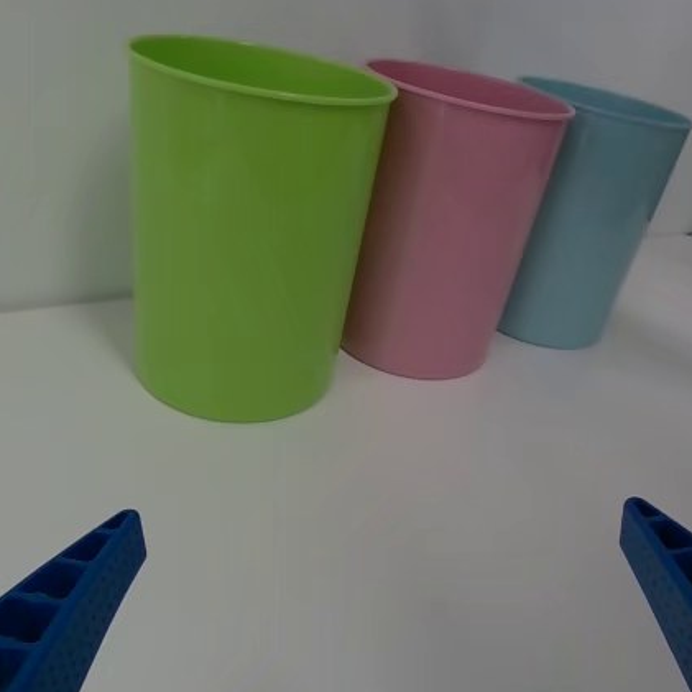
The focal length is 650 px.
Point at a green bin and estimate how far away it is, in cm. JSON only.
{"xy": [244, 240], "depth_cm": 35.7}
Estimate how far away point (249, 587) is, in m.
0.320
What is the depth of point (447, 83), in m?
0.544
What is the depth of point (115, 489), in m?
0.350
